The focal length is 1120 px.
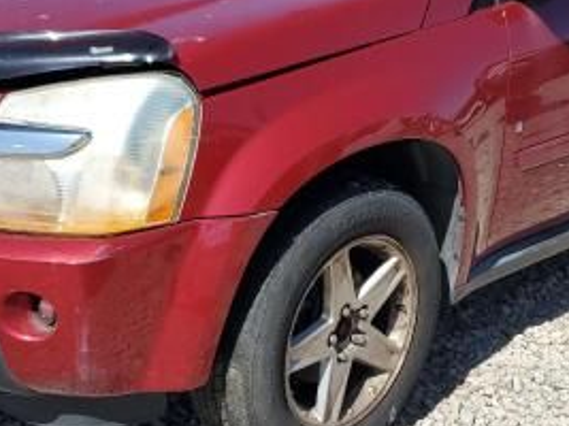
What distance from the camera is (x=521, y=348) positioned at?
3.87 m

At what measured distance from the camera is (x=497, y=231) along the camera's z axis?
3.38 meters

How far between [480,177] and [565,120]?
0.44m

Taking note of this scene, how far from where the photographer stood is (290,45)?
8.61 feet

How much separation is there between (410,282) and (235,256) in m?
0.74

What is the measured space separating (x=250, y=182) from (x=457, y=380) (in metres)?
1.43

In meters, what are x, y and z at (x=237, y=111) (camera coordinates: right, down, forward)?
(-0.10, -0.22, 2.49)

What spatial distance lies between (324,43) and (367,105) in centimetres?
18

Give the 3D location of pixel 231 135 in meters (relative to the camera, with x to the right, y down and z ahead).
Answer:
(-0.12, -0.17, 2.48)

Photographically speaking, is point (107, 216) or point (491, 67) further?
point (491, 67)

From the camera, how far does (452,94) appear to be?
297 cm

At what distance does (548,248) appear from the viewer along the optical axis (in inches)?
142

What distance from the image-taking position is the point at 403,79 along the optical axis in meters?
2.84

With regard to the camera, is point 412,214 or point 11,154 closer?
point 11,154

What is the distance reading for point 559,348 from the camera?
3.88 metres

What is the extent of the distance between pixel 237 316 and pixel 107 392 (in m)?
0.36

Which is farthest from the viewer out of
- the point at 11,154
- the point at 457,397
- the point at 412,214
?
the point at 457,397

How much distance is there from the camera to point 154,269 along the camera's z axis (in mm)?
2416

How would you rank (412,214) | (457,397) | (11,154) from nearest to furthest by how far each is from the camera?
1. (11,154)
2. (412,214)
3. (457,397)

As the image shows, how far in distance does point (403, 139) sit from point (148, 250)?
81 cm

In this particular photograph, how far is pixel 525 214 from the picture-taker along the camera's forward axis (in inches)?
137

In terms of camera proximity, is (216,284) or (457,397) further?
(457,397)

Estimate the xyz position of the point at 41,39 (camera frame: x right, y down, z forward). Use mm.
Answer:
(-524, -375, 2413)
